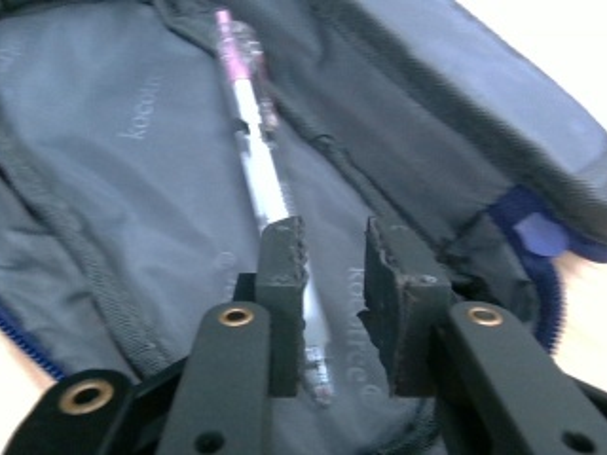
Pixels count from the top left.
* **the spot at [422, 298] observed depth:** 7.4 centimeters
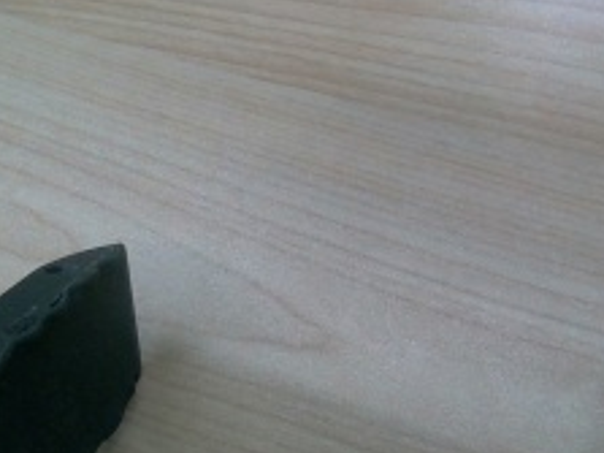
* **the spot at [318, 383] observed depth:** 9.8 centimeters
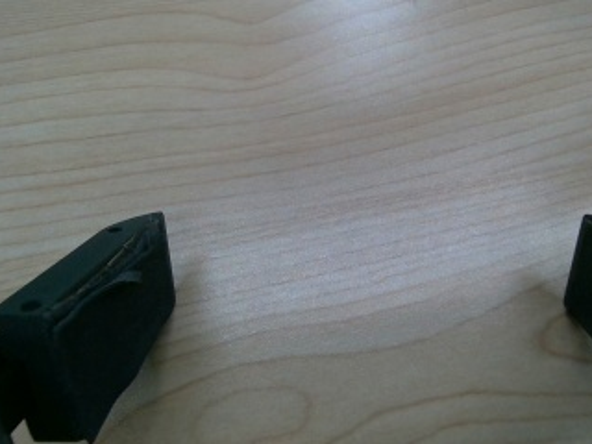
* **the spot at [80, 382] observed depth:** 6.2 centimeters
